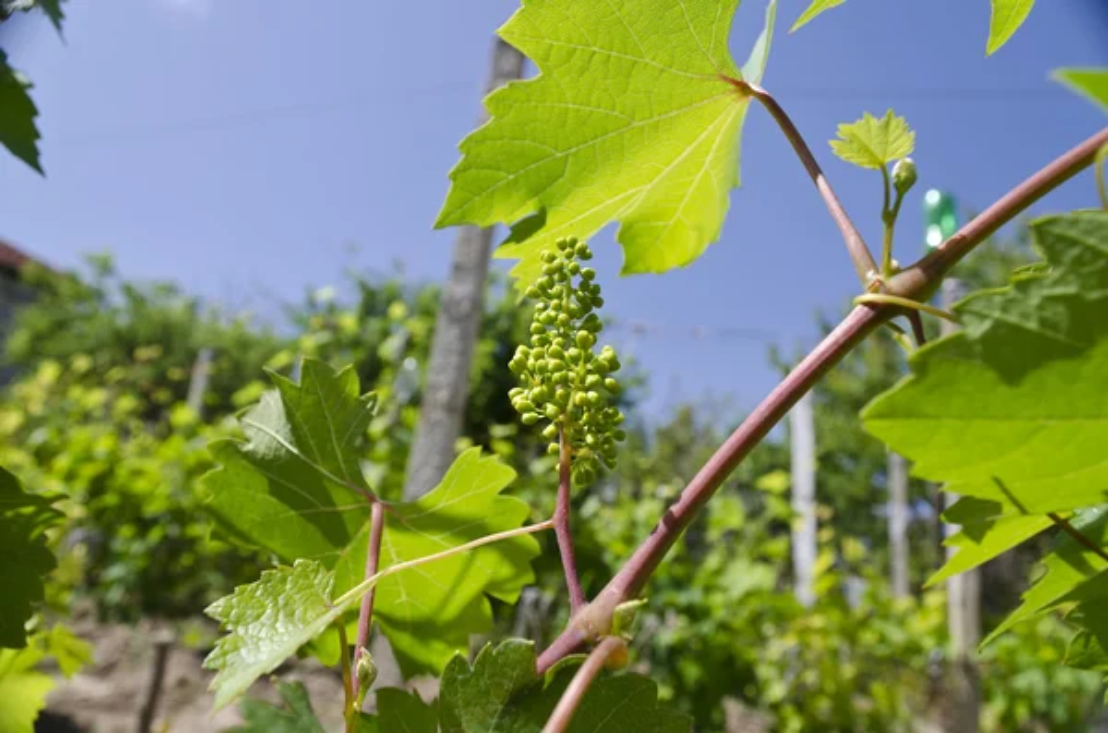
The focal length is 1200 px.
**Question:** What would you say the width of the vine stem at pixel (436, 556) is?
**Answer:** Approximately 0.002 m

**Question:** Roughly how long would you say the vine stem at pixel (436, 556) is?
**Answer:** Approximately 0.056 m

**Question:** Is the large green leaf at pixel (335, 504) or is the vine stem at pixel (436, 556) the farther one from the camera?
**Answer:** The large green leaf

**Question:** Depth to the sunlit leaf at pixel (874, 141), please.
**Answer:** Approximately 0.320 m

